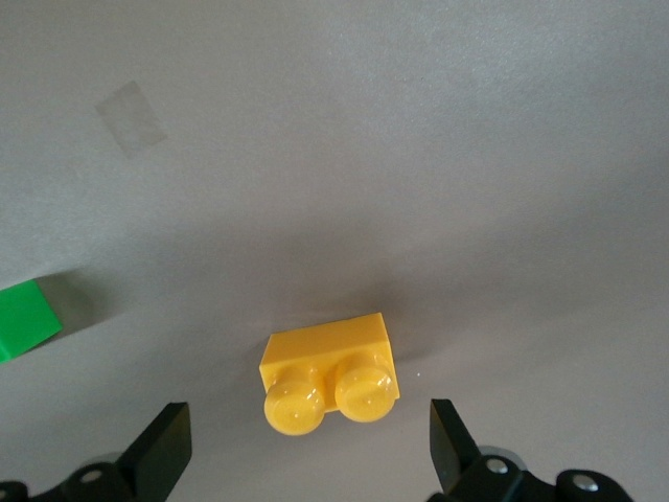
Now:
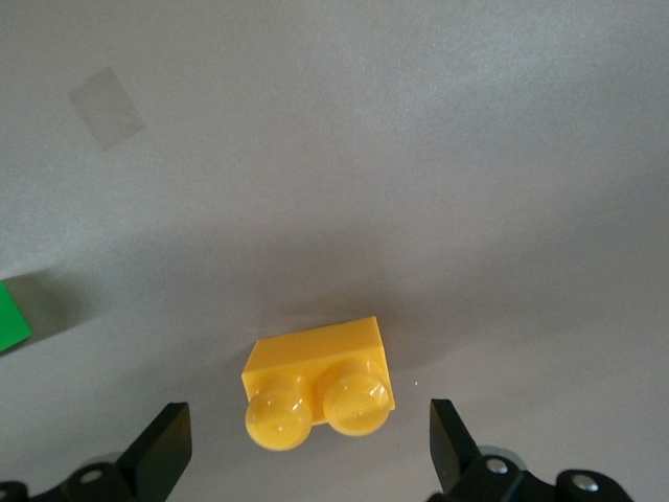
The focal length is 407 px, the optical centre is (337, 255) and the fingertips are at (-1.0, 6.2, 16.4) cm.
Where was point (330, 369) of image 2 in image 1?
[340, 361]
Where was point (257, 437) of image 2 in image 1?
[275, 423]
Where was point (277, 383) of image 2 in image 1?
[292, 374]
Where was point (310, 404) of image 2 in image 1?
[323, 393]
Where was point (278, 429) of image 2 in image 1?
[294, 416]
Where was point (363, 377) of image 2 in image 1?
[370, 369]
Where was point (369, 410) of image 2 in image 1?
[377, 399]
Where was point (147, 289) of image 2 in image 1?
[169, 287]
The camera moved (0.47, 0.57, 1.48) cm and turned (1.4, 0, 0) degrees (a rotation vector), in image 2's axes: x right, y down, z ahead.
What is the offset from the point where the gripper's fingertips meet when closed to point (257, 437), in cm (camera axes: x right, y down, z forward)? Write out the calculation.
In image 1: (275, 423)
Lens distortion: small
With the camera's turn undone = (275, 423) rotated by (-1.4, 0, 0) degrees = (274, 435)
Shift in x = 274 - 257 = 17 px
Pixels from centre = 274 - 337 = -63 px
Depth = (focal length · move right - pixels from centre · move ahead) / shift = (407 · 0.47 - (-63) · 1.48) / 17 = (191.29 - (-93.24)) / 17 = 284.53 / 17 = 16.7 cm
Right of the camera = (x - centre x) · depth / focal length = (257 - 337) · 16.7 / 407 = -3.3 cm
Down from the camera = (y - centre y) · depth / focal length = (437 - 255) · 16.7 / 407 = 7.5 cm
Offset = (right, down, depth) - fingertips = (-3.3, 7.5, 16.7) - (-1.0, 6.2, 16.4) = (-2.3, 1.3, 0.3) cm
Between the fingers? maybe
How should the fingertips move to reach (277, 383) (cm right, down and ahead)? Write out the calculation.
In image 1: (292, 374)
Lens distortion: small
With the camera's turn undone = (292, 374) rotated by (-1.4, 0, 0) degrees = (292, 385)
Shift in x = 292 - 277 = 15 px
Pixels from centre = 292 - 337 = -45 px
Depth = (focal length · move right - pixels from centre · move ahead) / shift = (407 · 0.47 - (-45) · 1.48) / 15 = (191.29 - (-66.6)) / 15 = 257.89 / 15 = 17.2 cm
Right of the camera = (x - centre x) · depth / focal length = (277 - 337) · 17.2 / 407 = -2.5 cm
Down from the camera = (y - centre y) · depth / focal length = (383 - 255) · 17.2 / 407 = 5.4 cm
Offset = (right, down, depth) - fingertips = (-2.5, 5.4, 17.2) - (-1.0, 6.2, 16.4) = (-1.5, -0.8, 0.8) cm
Between the fingers? maybe
